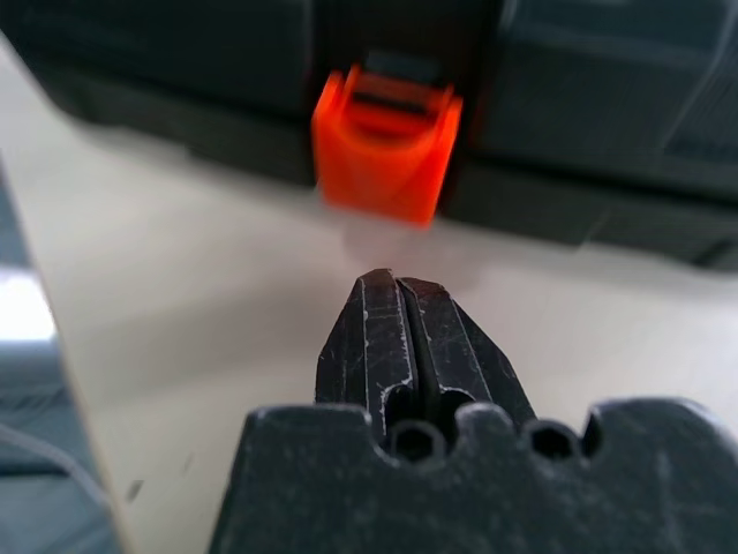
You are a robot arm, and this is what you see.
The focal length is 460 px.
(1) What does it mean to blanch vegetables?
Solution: Boil briefly, then cool in ice water.
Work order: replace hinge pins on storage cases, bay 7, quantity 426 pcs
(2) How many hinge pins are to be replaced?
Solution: The work order lists 426 pieces.
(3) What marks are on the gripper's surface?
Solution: Light scratches and scuffs.
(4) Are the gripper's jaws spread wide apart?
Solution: No, they're nearly closed.
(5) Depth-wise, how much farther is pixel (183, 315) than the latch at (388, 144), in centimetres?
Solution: 2.1 centimeters
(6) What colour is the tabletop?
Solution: Off-white or beige.
